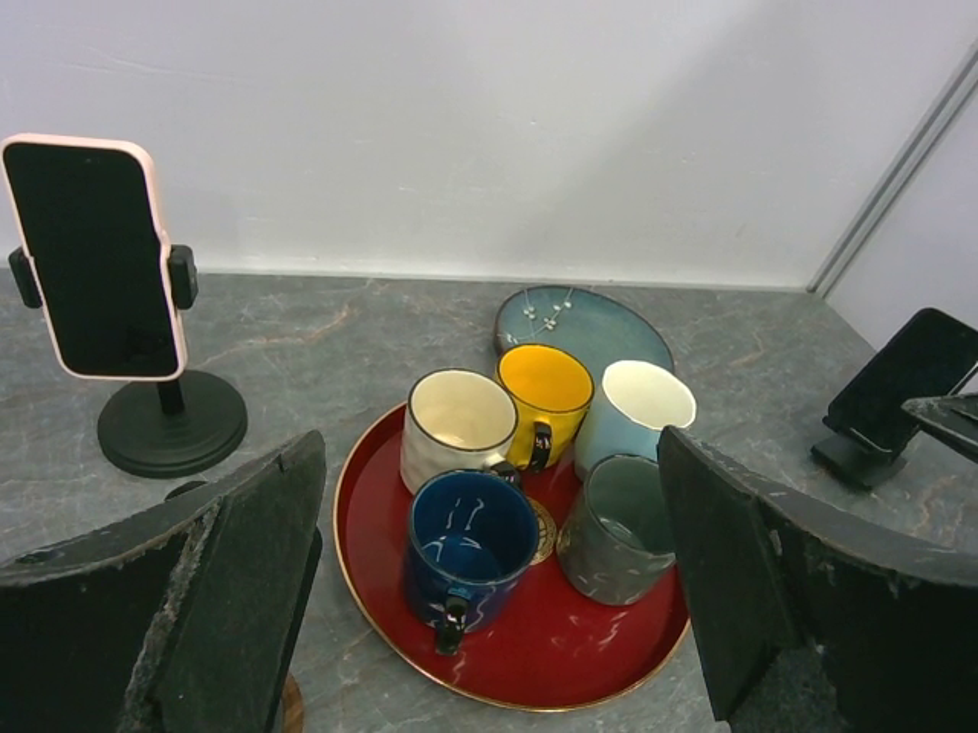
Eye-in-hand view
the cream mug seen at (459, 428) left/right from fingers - left 29 mm
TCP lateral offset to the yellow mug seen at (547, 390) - right 48 mm
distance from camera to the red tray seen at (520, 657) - 424 mm
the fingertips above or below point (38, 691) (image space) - above
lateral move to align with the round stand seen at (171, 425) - left 263 mm
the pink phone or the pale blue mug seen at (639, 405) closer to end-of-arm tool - the pink phone
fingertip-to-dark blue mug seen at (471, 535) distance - 328 mm
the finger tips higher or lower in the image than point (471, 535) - higher
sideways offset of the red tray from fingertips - right 18 mm
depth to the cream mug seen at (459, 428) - 488 mm
